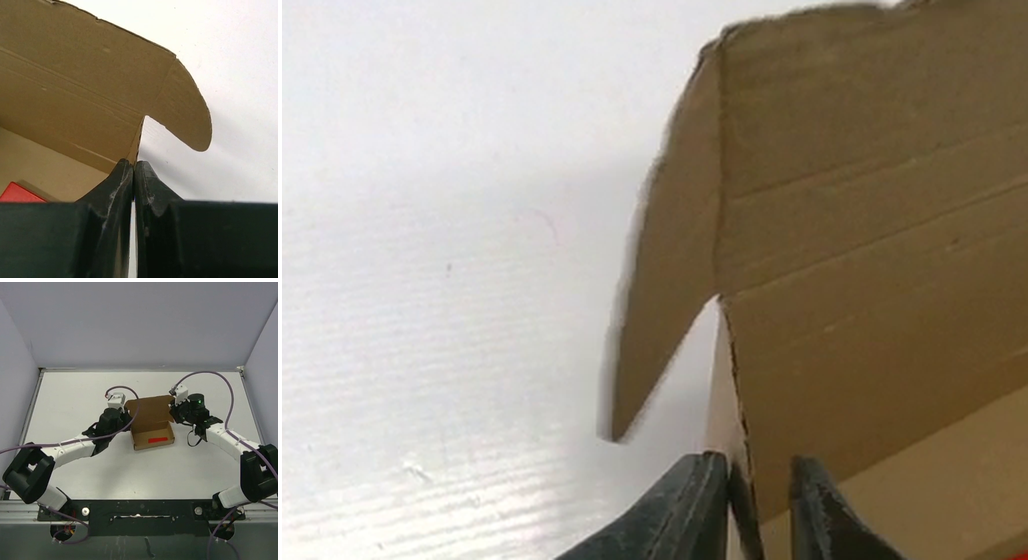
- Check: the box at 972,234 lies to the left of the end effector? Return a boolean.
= False
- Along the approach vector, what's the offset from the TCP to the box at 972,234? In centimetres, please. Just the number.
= 4.6
